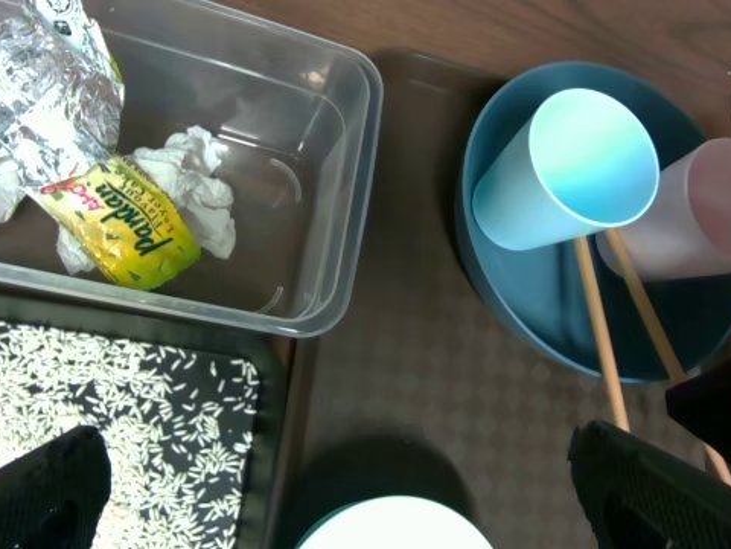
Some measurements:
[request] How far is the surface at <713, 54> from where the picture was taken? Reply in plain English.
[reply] The surface at <713, 54> is at a depth of 441 mm.
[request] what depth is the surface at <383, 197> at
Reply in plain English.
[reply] The estimated depth of the surface at <383, 197> from the camera is 314 mm.
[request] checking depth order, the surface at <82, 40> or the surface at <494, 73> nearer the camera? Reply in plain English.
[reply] Looking at the surface at <82, 40> and the surface at <494, 73>, the camera sits closer to the surface at <82, 40>.
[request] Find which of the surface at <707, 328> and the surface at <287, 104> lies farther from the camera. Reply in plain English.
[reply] Between the surface at <707, 328> and the surface at <287, 104>, the one lying at greater depth is the surface at <707, 328>.
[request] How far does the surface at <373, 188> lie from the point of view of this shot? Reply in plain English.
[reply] The camera is separated from the surface at <373, 188> by 314 mm.
